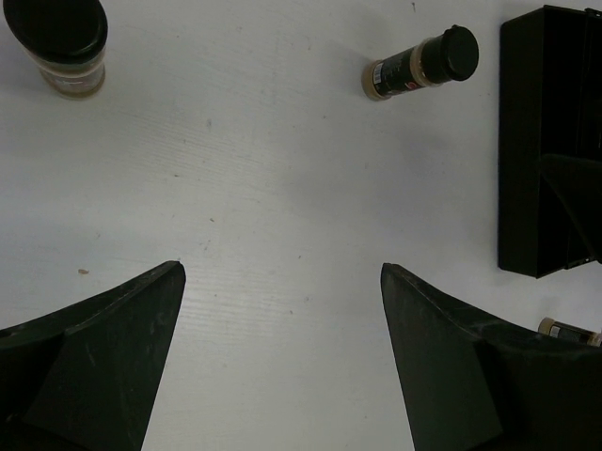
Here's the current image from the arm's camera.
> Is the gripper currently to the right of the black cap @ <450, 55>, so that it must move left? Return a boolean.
false
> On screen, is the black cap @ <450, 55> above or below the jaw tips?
above
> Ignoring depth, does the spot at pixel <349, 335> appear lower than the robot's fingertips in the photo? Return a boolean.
true
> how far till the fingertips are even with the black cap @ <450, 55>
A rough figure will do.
8 in
